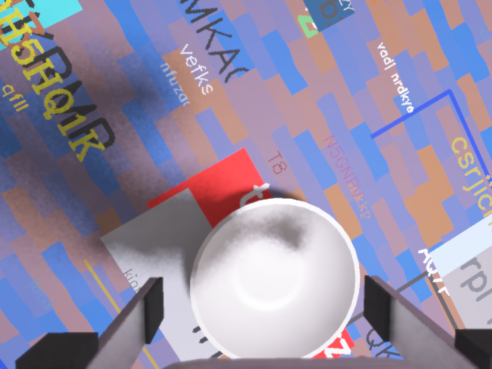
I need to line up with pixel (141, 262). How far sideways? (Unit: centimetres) 8.2cm left
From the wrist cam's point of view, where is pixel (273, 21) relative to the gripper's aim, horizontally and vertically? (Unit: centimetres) 1.1cm right; 16.7cm up
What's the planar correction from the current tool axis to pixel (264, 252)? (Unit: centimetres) 0.5cm right; 0.2cm up
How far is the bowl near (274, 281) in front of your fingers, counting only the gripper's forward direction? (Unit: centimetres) roughly 6.0cm
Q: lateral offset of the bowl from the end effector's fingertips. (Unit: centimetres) 1.3cm right
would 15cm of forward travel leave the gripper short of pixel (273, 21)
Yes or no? no
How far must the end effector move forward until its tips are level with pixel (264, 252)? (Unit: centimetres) roughly 5.9cm
